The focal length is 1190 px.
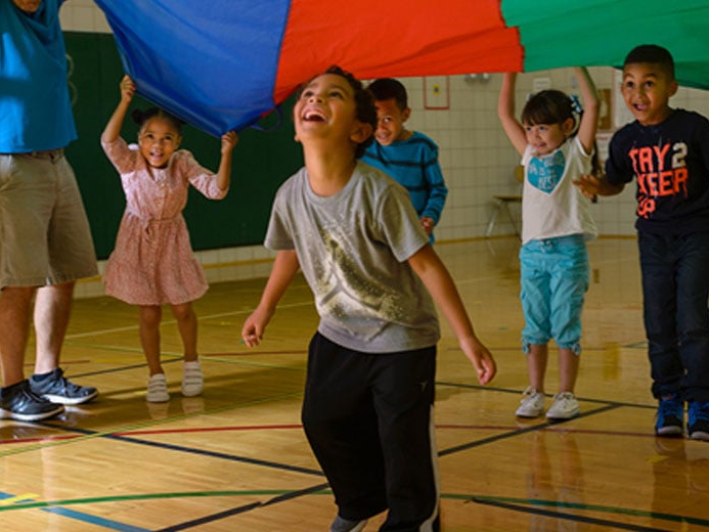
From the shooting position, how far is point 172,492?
3.00 metres

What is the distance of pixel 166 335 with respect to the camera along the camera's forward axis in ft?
20.0

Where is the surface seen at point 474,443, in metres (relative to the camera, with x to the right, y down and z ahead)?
(0.35, 0.52, 3.46)

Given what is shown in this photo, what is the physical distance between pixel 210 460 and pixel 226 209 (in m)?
6.00

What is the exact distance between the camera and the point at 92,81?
8.29 m

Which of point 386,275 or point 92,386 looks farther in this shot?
point 92,386

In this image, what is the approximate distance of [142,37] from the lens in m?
3.69

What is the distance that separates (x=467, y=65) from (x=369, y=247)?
1524 millimetres

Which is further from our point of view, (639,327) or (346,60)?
(639,327)

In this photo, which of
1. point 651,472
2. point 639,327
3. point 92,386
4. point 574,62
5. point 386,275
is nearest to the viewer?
point 386,275

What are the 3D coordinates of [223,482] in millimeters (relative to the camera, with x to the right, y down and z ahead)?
(-341, 563, 3090)

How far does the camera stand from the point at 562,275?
150 inches

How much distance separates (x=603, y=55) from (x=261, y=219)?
6.05 m

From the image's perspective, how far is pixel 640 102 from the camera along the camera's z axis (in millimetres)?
3434

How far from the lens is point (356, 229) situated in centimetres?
240

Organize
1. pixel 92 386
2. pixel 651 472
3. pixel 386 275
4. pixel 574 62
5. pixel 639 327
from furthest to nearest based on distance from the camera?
1. pixel 639 327
2. pixel 92 386
3. pixel 574 62
4. pixel 651 472
5. pixel 386 275

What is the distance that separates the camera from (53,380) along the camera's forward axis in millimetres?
4257

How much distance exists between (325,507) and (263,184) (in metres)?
6.83

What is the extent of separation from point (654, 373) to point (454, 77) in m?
8.26

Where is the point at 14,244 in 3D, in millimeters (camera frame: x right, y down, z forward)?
(-1123, -73, 3926)

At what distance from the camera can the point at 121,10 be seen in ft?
12.0

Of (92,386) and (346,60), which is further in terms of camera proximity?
(92,386)

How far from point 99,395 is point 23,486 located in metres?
1.35
